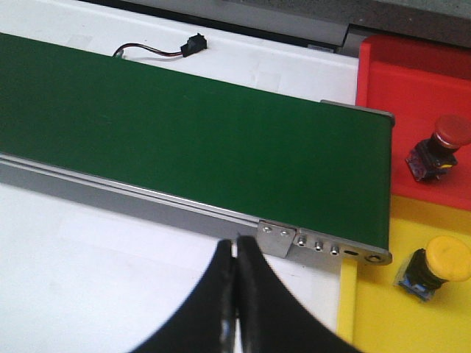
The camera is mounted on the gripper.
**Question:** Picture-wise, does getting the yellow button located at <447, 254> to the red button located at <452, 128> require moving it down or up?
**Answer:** up

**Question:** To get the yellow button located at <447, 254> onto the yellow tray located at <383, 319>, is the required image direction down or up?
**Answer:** down

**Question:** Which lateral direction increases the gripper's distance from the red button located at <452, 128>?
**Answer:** left

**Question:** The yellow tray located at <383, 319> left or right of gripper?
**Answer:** right

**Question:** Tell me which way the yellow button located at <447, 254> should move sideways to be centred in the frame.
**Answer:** left

